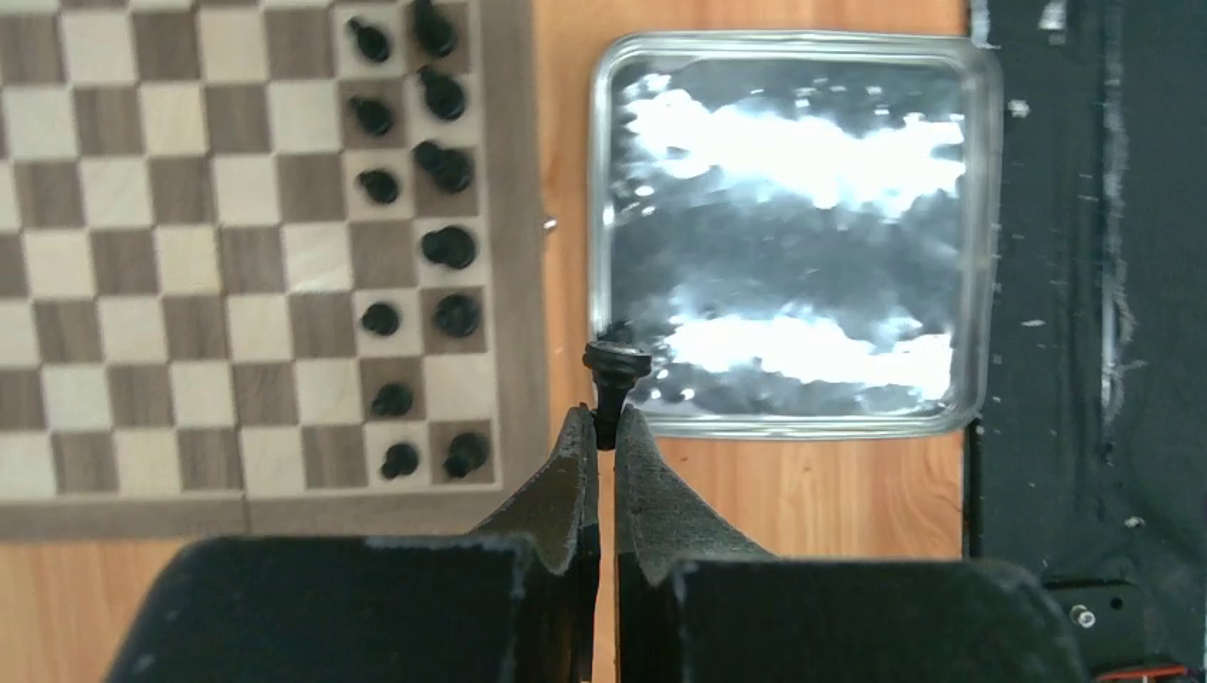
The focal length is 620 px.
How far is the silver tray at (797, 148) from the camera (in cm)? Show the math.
Real span ≈ 19.5 cm
Edges: (592, 234), (994, 234)
Span in the image = 994 - 592 = 402 px
Depth = focal length × real span / span in the image = 620 × 19.5 / 402 = 30.1 cm
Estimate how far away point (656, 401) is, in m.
0.304
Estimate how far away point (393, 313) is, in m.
0.275
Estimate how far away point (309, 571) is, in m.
0.033
